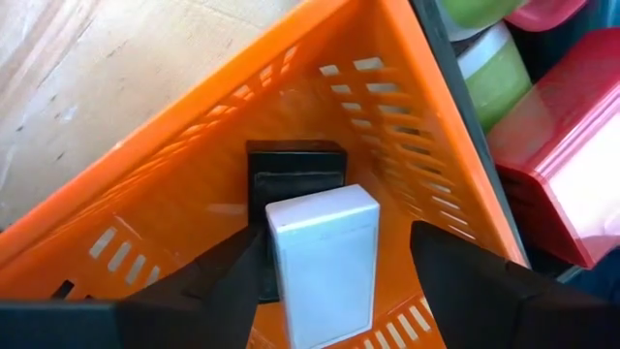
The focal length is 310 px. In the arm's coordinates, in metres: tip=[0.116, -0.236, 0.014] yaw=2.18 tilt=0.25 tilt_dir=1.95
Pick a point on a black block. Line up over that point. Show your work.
Black block: pixel (294, 174)
Where the gripper would land: (341, 232)
Gap right in the image ~ -0.014 m
Gap up in the image ~ 0.021 m
Image right, in the arm's axes = (cos(yaw), sin(yaw)) = (cos(2.18), sin(2.18)) = (-0.572, 0.820)
Image up, in the arm's axes = (-sin(yaw), cos(yaw)) = (-0.820, -0.572)
Move = gap right * image right + gap up * image up = -0.014 * (-0.572, 0.820) + 0.021 * (-0.820, -0.572) = (-0.009, -0.023) m
New position = tip + move = (0.116, -0.236) + (-0.009, -0.023) = (0.107, -0.259) m
Distance to move = sqrt((-0.009)**2 + (-0.023)**2) = 0.025 m
Lined up already (within 0.02 m)? 0.025 >= 0.02, so no
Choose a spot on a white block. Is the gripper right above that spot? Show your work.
White block: pixel (325, 257)
Where the gripper would land: (341, 232)
Gap right in the image ~ -0.009 m
Gap up in the image ~ 0.000 m
Image right, in the arm's axes = (cos(yaw), sin(yaw)) = (cos(2.18), sin(2.18)) = (-0.572, 0.820)
Image up, in the arm's axes = (-sin(yaw), cos(yaw)) = (-0.820, -0.572)
Move = gap right * image right + gap up * image up = -0.009 * (-0.572, 0.820) + 0.000 * (-0.820, -0.572) = (0.005, -0.007) m
New position = tip + move = (0.116, -0.236) + (0.005, -0.007) = (0.121, -0.243) m
Distance to move = sqrt(0.005**2 + (-0.007)**2) = 0.009 m
Lined up (within 0.02 m)? 0.009 < 0.02, so yes
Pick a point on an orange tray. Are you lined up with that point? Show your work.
Orange tray: pixel (194, 203)
Where the gripper would land: (341, 232)
Gap right in the image ~ -0.051 m
Gap up in the image ~ 0.004 m
Image right, in the arm's axes = (cos(yaw), sin(yaw)) = (cos(2.18), sin(2.18)) = (-0.572, 0.820)
Image up, in the arm's axes = (-sin(yaw), cos(yaw)) = (-0.820, -0.572)
Move = gap right * image right + gap up * image up = -0.051 * (-0.572, 0.820) + 0.004 * (-0.820, -0.572) = (0.026, -0.044) m
New position = tip + move = (0.116, -0.236) + (0.026, -0.044) = (0.142, -0.280) m
Distance to move = sqrt(0.026**2 + (-0.044)**2) = 0.051 m
Lined up (within 0.02 m)? 0.051 >= 0.02, so no
